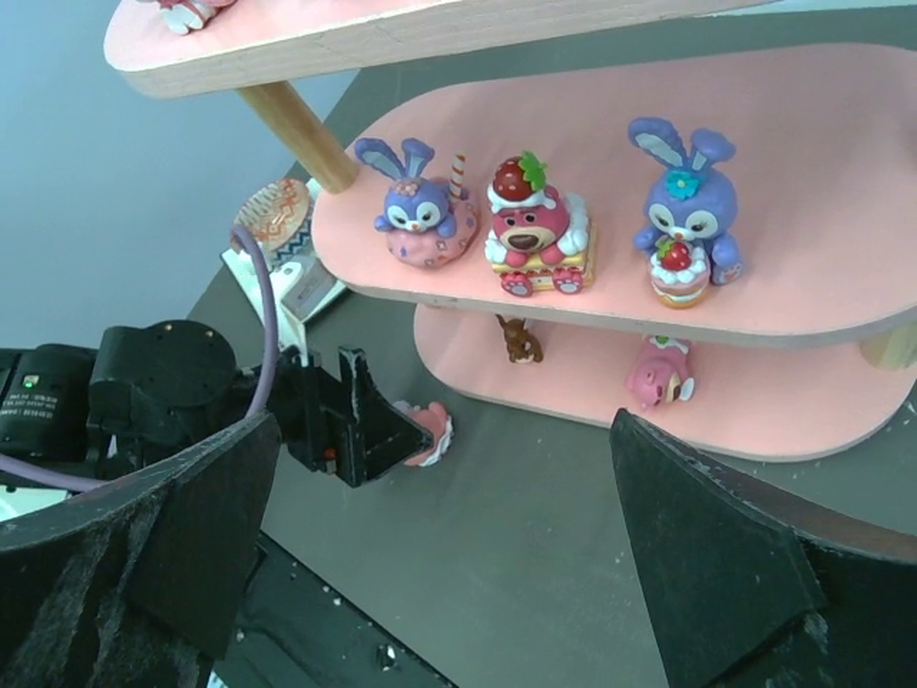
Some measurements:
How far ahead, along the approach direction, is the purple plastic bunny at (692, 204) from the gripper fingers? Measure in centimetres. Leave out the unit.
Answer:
10.8
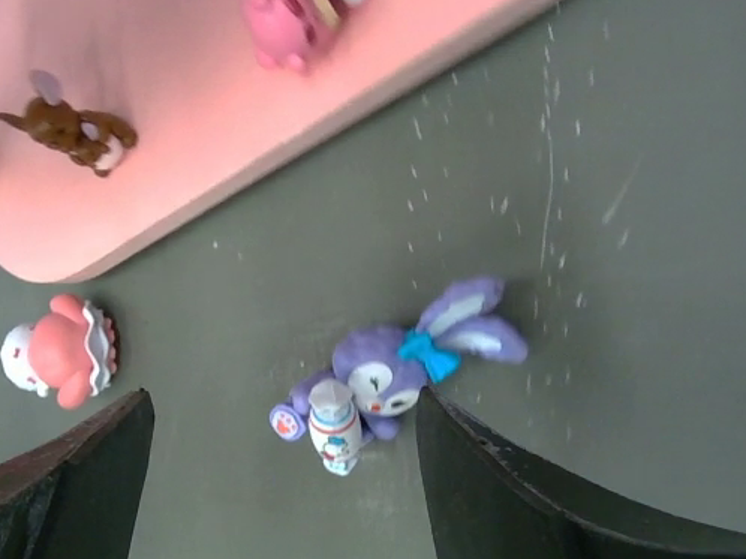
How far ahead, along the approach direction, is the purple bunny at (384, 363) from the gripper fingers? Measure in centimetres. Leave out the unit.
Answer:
3.7
